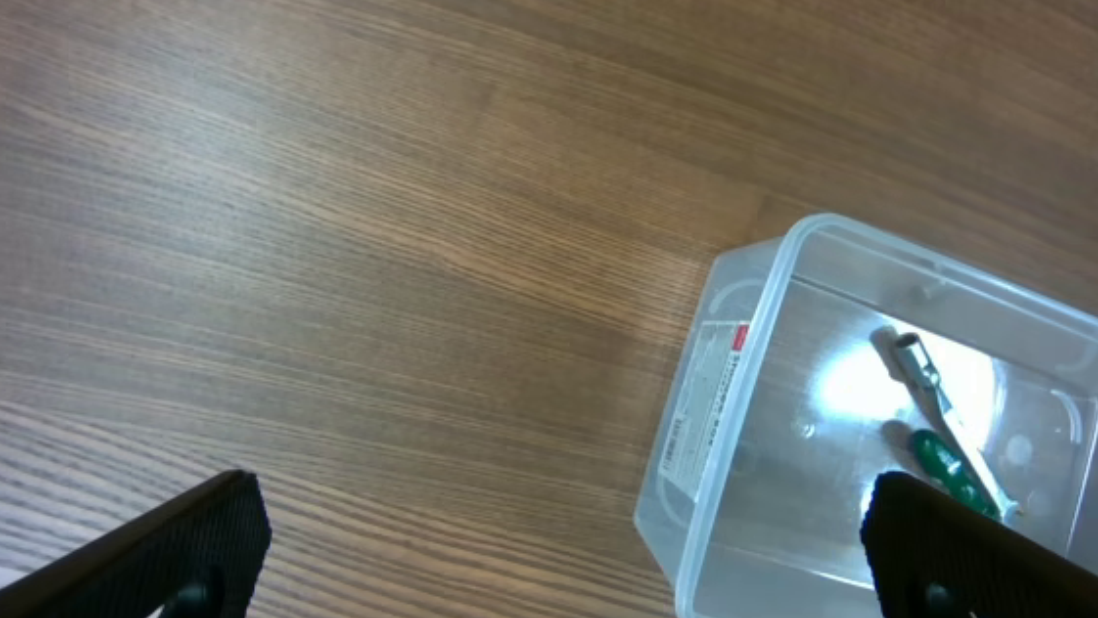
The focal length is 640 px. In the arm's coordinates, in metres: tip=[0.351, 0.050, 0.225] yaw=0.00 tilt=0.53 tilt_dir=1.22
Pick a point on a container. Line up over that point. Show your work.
Container: at (793, 413)
Spot straight below the gripper: (478, 358)
Gap right in the image ~ 0.182 m
Gap up in the image ~ -0.033 m
Image right, in the arm's axes = (cos(yaw), sin(yaw)) = (cos(0.00), sin(0.00)) = (1.000, 0.000)
Image up, in the arm's axes = (-sin(yaw), cos(yaw)) = (0.000, 1.000)
Move = gap right * image right + gap up * image up = 0.182 * (1.000, 0.000) + (-0.033) * (0.000, 1.000) = (0.182, -0.033) m
Goal = tip + move = (0.351, 0.050) + (0.182, -0.033) = (0.533, 0.017) m
Distance to move = sqrt(0.182**2 + (-0.033)**2) = 0.185 m
Lined up before moving (within 0.02 m)? 0.185 >= 0.02, so no
